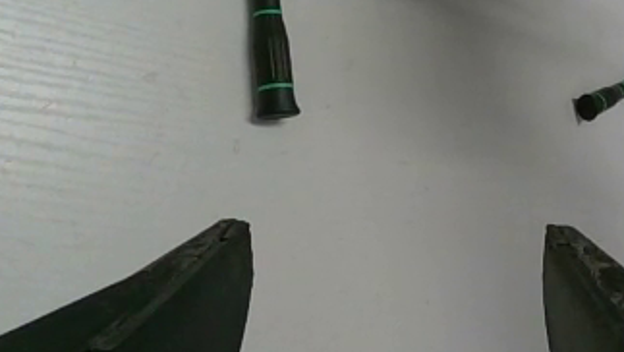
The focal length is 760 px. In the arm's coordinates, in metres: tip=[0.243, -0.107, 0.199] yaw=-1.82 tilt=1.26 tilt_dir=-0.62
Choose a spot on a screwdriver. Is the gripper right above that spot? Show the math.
Screwdriver: pixel (271, 47)
Going straight down, the gripper lands at: (25, 270)
Offset right in the image ~ 0.090 m
Offset up in the image ~ 0.104 m
Image right, in the arm's axes = (cos(yaw), sin(yaw)) = (cos(-1.82), sin(-1.82)) = (-0.247, -0.969)
Image up, in the arm's axes = (-sin(yaw), cos(yaw)) = (0.969, -0.247)
Move = offset right * image right + offset up * image up = 0.090 * (-0.247, -0.969) + 0.104 * (0.969, -0.247) = (0.079, -0.113) m
Goal = tip + move = (0.243, -0.107) + (0.079, -0.113) = (0.322, -0.220) m
Distance to move = sqrt(0.079**2 + (-0.113)**2) = 0.138 m
Lined up (within 0.02 m)? 0.138 >= 0.02, so no
